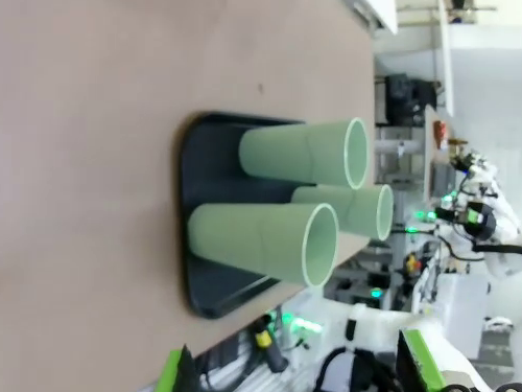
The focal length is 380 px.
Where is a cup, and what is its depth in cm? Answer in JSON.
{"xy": [281, 241], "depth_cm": 36.5}
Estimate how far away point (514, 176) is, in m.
4.32
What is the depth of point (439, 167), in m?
2.11
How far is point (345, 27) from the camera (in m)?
0.83
